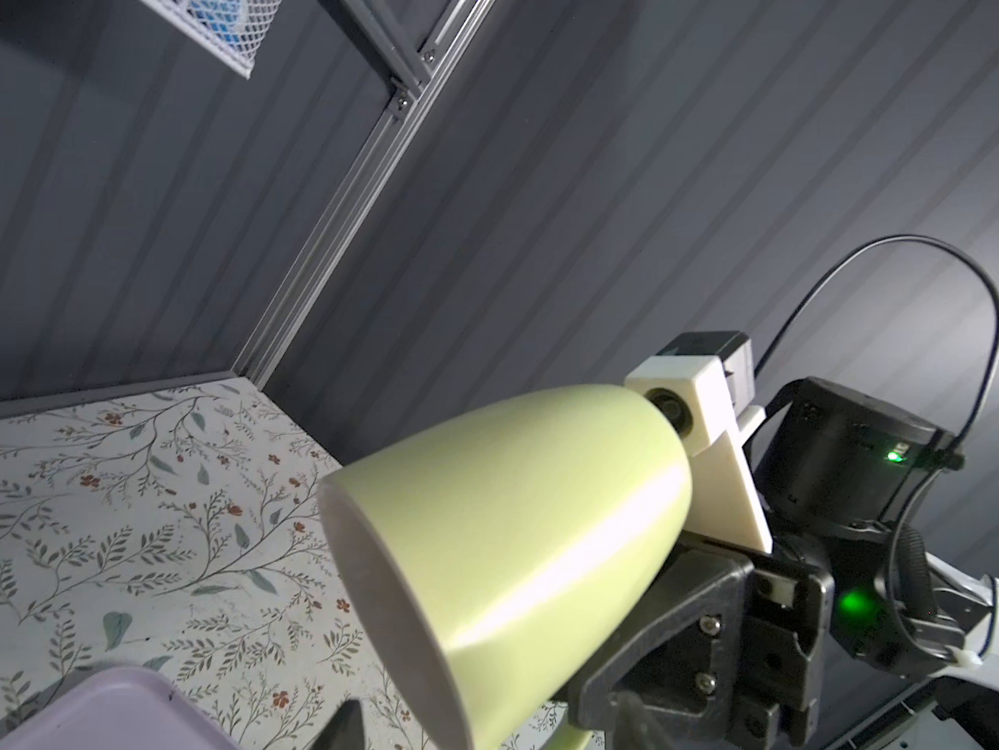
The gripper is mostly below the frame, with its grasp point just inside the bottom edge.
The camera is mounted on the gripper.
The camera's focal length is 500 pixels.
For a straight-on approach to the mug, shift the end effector 7 millimeters to the right and 16 millimeters up.
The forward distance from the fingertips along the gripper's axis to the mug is 30 millimeters.
